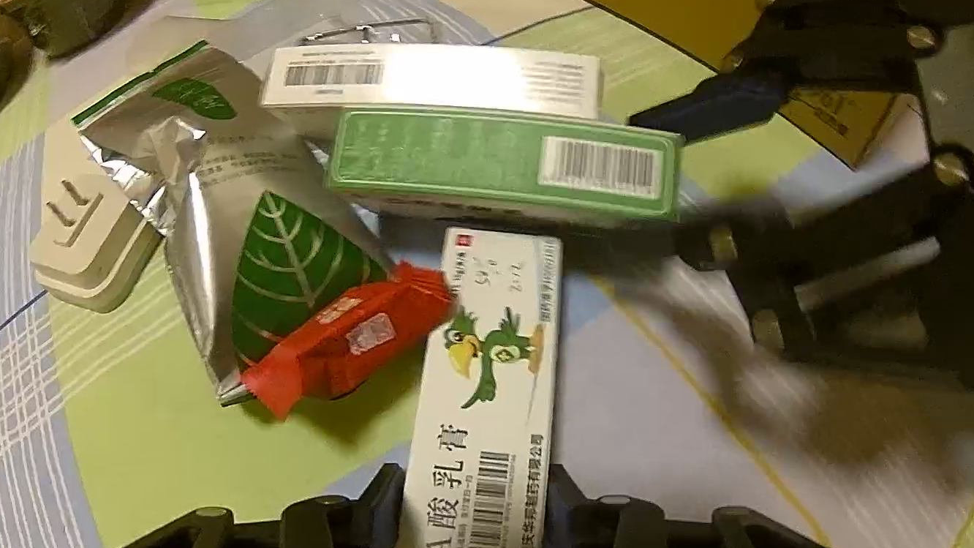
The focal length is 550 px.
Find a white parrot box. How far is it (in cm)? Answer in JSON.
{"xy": [486, 405], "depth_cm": 15.8}
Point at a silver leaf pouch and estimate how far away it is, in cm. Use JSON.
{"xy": [252, 222], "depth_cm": 17.3}
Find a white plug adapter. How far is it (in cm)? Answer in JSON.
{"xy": [84, 244], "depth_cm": 20.2}
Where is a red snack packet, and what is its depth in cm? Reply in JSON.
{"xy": [347, 347], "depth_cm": 16.1}
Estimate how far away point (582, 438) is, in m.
0.190
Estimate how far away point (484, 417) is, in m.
0.157
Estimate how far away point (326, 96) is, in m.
0.168
